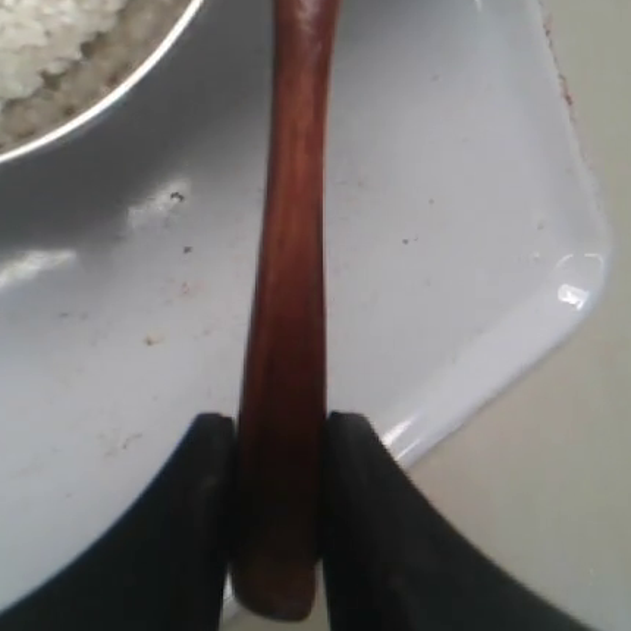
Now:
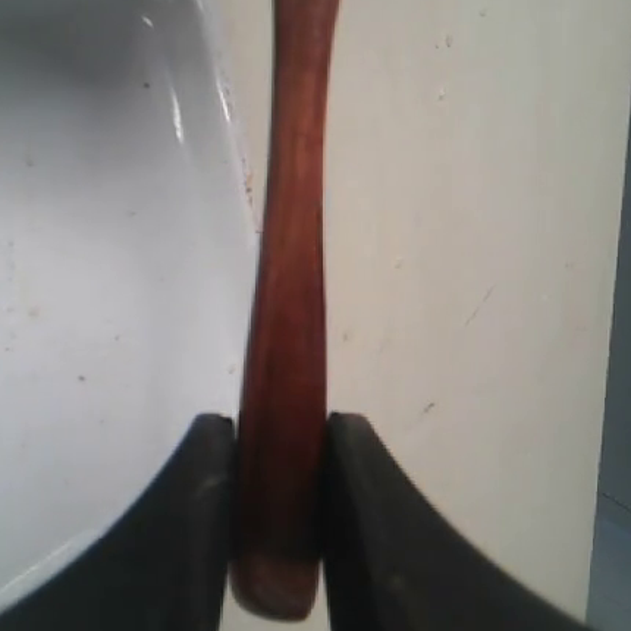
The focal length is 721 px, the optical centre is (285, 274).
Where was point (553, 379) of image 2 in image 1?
out of view
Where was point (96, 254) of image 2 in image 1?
[406, 123]
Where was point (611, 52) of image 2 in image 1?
out of view
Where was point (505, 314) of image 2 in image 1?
out of view
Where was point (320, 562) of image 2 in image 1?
on the gripper
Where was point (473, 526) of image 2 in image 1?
out of view
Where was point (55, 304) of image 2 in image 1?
[377, 174]
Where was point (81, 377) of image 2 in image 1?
[405, 241]
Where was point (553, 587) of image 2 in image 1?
out of view
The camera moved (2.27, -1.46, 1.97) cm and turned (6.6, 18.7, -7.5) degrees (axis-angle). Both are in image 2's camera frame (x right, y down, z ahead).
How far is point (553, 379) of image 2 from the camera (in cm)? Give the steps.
Match in image 1: out of view, so can't triangulate
Estimated depth ~ 43.2 cm
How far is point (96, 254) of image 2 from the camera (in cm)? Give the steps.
Match in image 1: (406, 123)
Lens distortion: small
With the camera's turn undone = (406, 123) rotated by (-6.6, -18.7, 7.5) degrees = (182, 210)
Disparity in x = 182 - 96 = 86 px
Pixels from centre = 182 - 285 = -103 px
Depth = (focal length * move right - pixels from centre * move ahead) / disparity = (721 * 2.27 - (-103) * 1.97) / 86 = (1636.67 - (-202.91)) / 86 = 1839.58 / 86 = 21.4 cm
